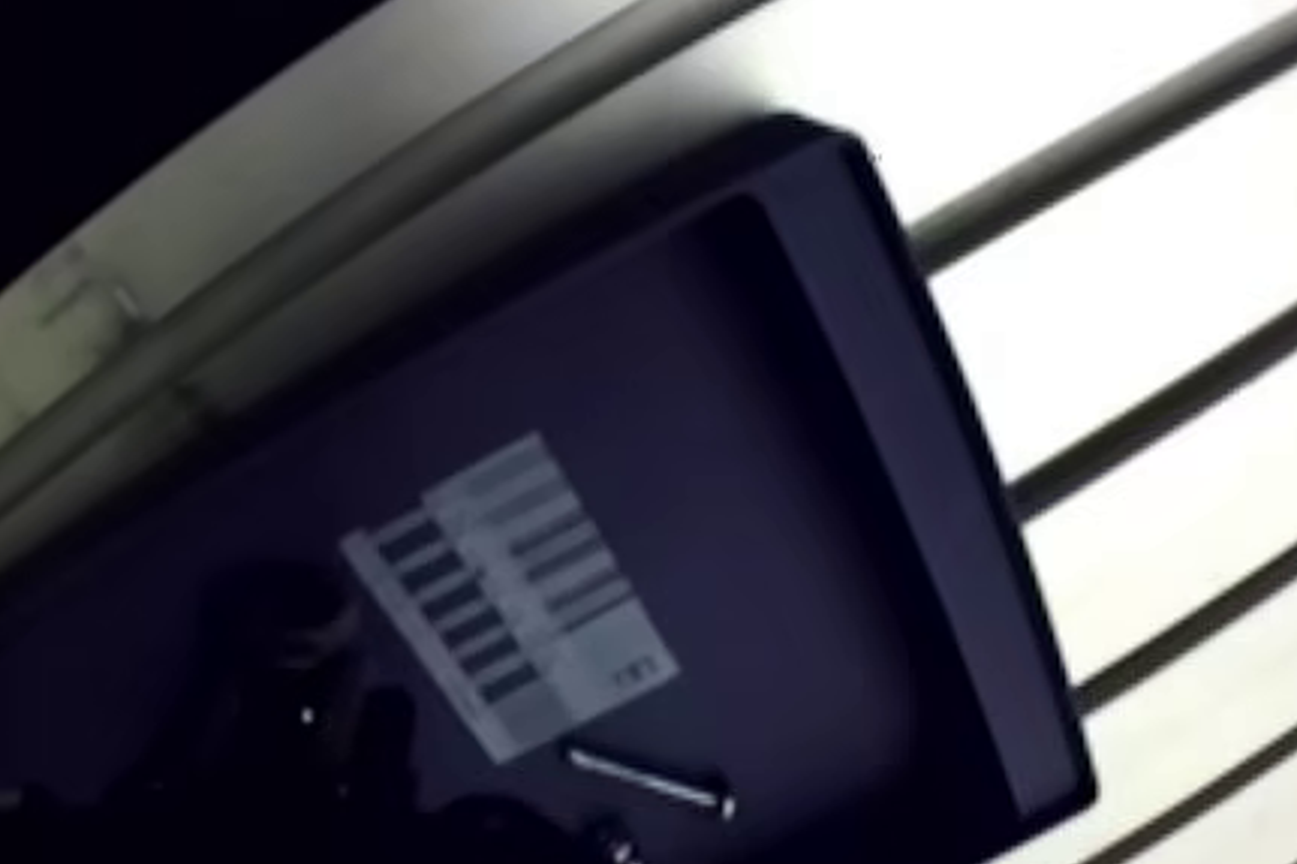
To grasp the white label, the gripper must open about four centimetres.
